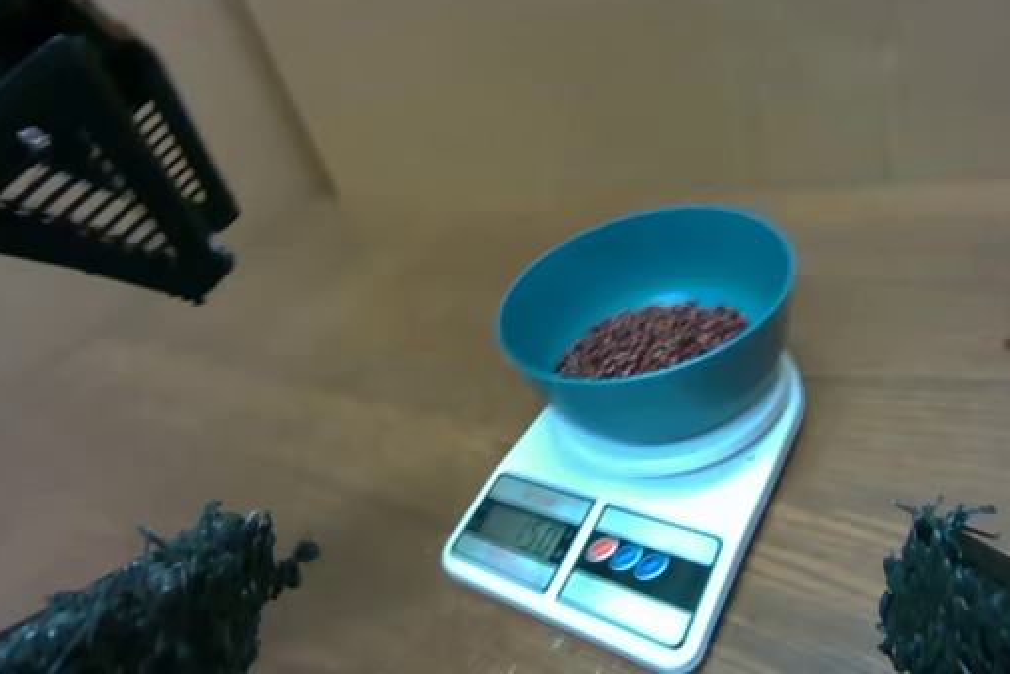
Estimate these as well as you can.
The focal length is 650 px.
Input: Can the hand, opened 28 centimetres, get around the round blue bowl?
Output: yes
